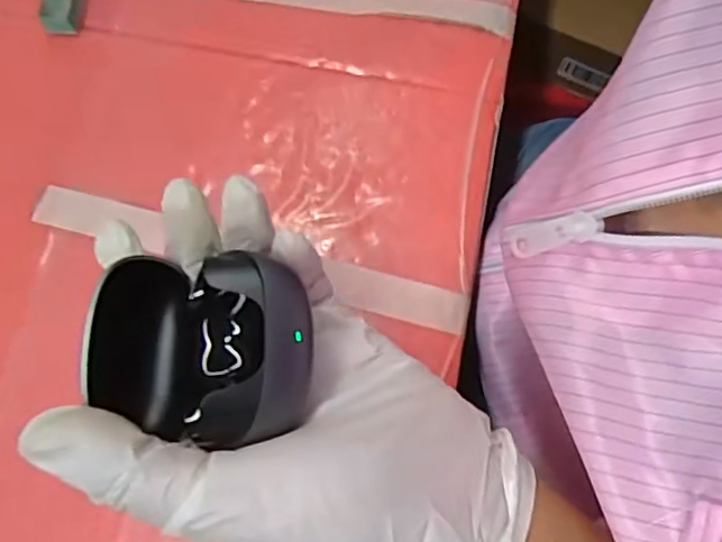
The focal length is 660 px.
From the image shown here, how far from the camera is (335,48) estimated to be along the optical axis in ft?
1.114

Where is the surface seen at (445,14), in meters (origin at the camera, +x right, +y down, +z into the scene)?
(0.045, -0.138, 0.343)

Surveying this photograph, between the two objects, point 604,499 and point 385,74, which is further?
point 385,74

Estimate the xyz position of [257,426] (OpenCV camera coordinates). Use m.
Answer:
(-0.028, 0.043, 0.186)

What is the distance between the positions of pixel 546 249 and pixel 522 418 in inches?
5.31

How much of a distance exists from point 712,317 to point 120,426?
0.550 ft

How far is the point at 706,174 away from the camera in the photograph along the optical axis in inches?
7.54

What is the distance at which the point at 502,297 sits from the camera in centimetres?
33.6

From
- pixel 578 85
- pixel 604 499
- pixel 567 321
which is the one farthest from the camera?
pixel 578 85

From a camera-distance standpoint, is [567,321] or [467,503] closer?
[467,503]

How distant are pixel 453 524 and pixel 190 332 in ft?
0.307

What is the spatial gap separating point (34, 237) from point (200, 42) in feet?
0.414

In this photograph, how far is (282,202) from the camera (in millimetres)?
320

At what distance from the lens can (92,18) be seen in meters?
0.346

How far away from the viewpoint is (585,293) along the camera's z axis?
214 mm

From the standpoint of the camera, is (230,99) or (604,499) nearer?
(604,499)

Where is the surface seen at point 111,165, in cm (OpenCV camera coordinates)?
(-12.1, -5.2, 33.0)

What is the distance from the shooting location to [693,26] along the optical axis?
183 millimetres

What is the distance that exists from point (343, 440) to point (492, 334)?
0.556ft

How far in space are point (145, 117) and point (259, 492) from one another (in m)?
0.227

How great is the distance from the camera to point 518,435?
0.326 meters

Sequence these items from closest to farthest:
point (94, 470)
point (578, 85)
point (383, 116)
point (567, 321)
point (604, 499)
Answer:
point (94, 470), point (604, 499), point (567, 321), point (383, 116), point (578, 85)

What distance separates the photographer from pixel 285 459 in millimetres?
178
